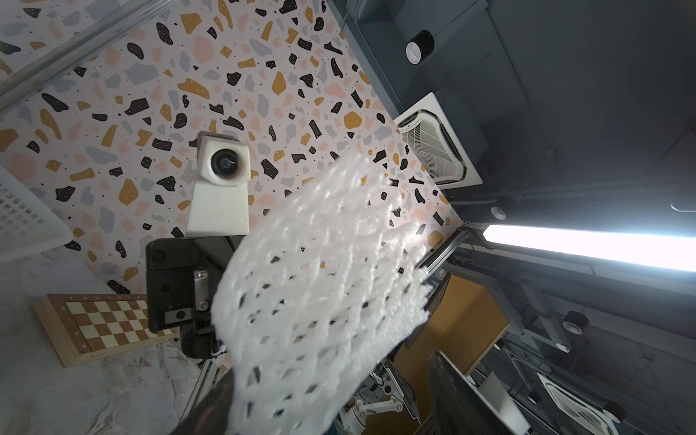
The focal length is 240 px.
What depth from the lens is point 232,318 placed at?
8.0 cm

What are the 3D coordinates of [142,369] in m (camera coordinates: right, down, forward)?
(-0.419, 0.277, 0.505)

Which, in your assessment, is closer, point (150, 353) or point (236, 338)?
point (236, 338)

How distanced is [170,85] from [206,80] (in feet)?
0.286

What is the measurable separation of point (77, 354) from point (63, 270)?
0.712 ft

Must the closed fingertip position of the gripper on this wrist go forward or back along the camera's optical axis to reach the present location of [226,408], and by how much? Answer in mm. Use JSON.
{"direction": "back", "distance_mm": 25}

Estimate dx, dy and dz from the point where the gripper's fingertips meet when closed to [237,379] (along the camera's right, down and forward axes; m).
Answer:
(-0.034, -0.005, -0.018)

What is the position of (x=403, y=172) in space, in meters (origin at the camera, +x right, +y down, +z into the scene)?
(0.215, -0.181, 0.881)

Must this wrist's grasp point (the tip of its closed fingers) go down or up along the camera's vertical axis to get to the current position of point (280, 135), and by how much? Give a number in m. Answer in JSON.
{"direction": "up", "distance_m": 0.312}

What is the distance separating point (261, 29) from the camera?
0.699 meters

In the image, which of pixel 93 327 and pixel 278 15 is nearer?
pixel 93 327

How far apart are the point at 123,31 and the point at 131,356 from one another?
70.6cm

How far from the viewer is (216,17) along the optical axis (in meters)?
0.660

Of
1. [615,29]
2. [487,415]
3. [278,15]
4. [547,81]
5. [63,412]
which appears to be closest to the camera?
[487,415]

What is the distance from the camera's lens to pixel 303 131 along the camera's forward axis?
76.9cm

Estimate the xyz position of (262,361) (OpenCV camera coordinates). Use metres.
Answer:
(-0.027, 0.042, 0.081)

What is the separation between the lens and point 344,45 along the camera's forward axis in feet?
2.560

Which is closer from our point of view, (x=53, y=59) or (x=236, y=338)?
(x=236, y=338)

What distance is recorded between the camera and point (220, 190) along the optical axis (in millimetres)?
195

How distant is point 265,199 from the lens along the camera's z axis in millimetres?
741

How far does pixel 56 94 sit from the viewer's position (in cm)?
57.4

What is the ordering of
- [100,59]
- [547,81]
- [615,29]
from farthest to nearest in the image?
[547,81], [615,29], [100,59]

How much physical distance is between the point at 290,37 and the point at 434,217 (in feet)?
2.377

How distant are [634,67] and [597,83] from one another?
171 millimetres

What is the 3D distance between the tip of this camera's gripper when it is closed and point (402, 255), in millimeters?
48

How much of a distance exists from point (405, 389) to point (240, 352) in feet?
2.551

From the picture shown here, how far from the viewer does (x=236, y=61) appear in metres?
0.689
